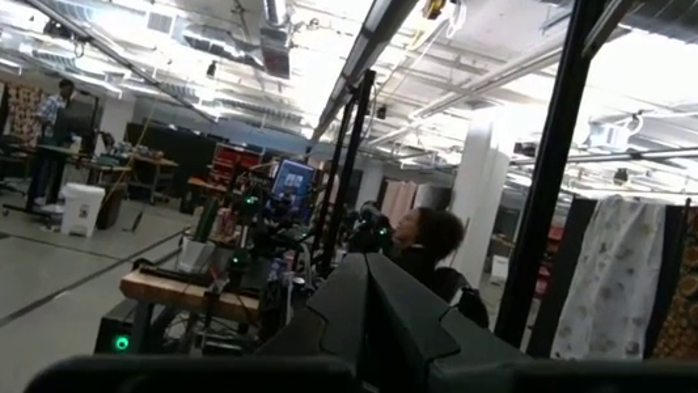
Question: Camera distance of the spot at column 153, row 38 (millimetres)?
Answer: About 5664 mm.

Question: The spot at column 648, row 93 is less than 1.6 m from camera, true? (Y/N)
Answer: N.

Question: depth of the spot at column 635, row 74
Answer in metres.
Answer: About 3.559 m.

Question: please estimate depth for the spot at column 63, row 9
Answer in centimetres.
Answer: About 529.0 cm.

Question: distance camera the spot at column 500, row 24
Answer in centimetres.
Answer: About 361.1 cm.

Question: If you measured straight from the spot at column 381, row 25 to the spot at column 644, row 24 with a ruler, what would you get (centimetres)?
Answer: About 144.5 cm.

